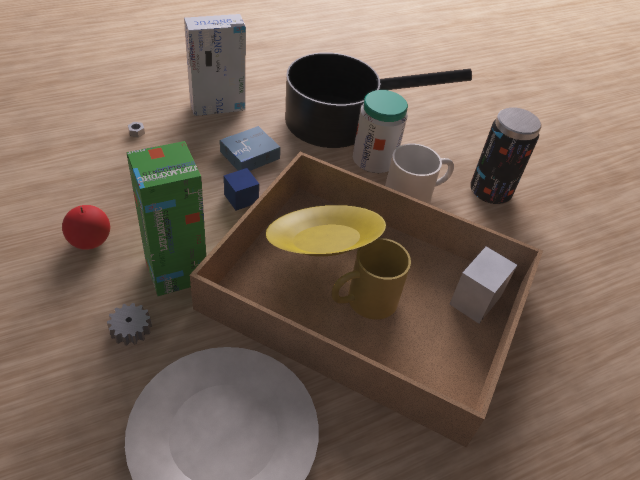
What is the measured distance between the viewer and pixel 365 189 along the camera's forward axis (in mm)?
954

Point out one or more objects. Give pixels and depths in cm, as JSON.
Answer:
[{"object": "jar", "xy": [505, 155], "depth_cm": 96.6}]

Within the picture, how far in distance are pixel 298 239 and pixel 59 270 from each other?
1.123 ft

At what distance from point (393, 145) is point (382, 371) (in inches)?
17.43

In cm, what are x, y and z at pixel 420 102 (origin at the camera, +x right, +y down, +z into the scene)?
(20.4, -28.0, 123.5)

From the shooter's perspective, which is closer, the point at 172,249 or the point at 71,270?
the point at 172,249

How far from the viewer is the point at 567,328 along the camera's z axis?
88.0 centimetres

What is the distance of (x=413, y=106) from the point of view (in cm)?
122.3

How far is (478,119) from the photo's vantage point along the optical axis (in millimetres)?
1214

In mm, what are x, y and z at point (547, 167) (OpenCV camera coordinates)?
(423, -135, 1131)

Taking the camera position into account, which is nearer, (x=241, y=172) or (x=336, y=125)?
(x=241, y=172)

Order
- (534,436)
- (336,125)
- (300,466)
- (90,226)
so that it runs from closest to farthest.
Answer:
(300,466) → (534,436) → (90,226) → (336,125)

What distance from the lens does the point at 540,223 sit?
3.364 feet

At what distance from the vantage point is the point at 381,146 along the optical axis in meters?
1.021

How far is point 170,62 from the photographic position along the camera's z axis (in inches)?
49.08

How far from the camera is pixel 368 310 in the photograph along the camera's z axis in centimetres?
84.2

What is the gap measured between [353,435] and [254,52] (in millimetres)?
873

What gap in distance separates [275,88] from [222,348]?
62.3cm
